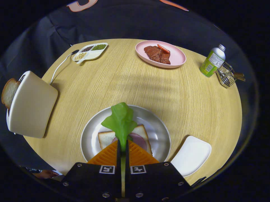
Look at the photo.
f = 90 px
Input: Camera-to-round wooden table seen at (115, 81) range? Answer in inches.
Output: 10.6 in.
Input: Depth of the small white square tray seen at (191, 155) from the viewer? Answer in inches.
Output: 6.6 in.
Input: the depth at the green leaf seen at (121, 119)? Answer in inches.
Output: 5.9 in.
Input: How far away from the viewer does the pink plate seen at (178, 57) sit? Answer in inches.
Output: 12.2 in.
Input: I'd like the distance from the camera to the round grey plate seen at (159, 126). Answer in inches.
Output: 7.6 in.
